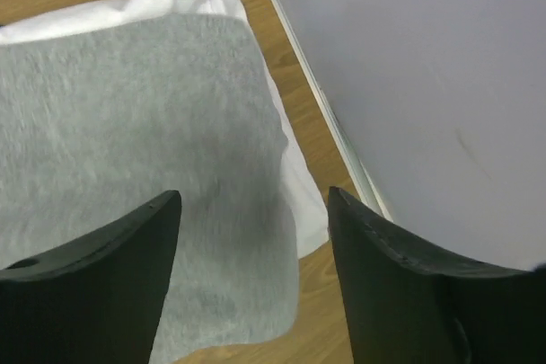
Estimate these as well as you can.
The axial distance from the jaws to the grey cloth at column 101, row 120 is 0.064 meters.
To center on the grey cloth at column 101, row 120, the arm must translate left.
